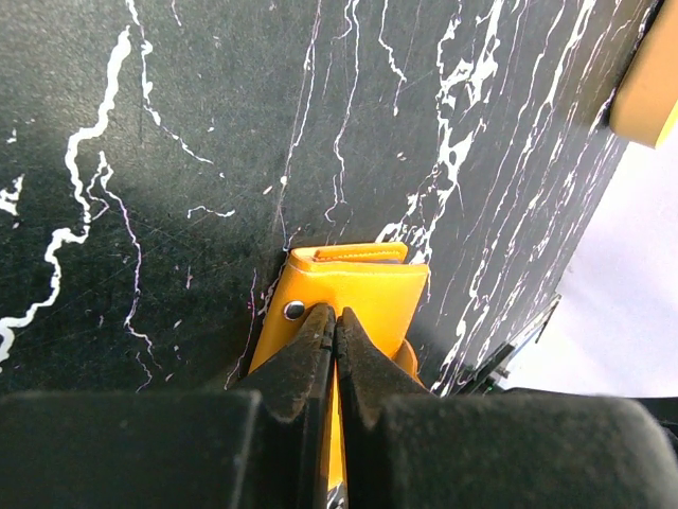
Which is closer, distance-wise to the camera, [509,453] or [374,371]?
[509,453]

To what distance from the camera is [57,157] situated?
74 millimetres

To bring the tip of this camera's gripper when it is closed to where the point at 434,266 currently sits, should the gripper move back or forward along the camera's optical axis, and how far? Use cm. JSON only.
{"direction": "forward", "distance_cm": 8.3}

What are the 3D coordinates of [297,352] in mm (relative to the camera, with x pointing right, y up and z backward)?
(-9, -21, -99)

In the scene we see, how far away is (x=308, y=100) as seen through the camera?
0.368ft

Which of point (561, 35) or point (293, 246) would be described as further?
point (561, 35)

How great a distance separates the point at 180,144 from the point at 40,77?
2.7 cm

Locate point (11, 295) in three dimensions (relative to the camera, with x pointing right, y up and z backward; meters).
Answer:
(-0.057, -0.007, -0.079)

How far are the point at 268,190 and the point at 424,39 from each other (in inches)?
2.69

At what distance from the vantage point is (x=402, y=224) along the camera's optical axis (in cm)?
18.2

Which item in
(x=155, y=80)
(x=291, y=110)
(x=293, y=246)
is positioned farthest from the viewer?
(x=293, y=246)

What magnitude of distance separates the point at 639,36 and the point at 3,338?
0.435m

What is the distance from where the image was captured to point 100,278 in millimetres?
90

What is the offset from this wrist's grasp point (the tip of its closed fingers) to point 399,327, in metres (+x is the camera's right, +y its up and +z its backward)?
(0.027, -0.011, -0.038)

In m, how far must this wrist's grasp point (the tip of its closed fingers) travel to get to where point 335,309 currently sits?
0.002

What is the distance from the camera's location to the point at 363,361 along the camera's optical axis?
9.4 cm

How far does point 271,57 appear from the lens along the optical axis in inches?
3.86

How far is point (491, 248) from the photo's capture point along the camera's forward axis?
296 mm

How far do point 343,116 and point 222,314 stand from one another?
6.3 cm

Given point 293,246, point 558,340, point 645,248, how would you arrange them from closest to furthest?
point 293,246 < point 645,248 < point 558,340

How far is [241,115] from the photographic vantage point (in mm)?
99

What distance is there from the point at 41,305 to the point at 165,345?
34mm

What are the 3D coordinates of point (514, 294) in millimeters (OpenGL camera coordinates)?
(167, -38, -435)

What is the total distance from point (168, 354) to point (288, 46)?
79 mm

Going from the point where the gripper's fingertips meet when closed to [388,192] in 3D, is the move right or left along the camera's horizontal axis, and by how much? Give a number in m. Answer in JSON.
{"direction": "right", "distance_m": 0.020}

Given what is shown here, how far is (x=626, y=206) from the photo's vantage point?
60.7 centimetres
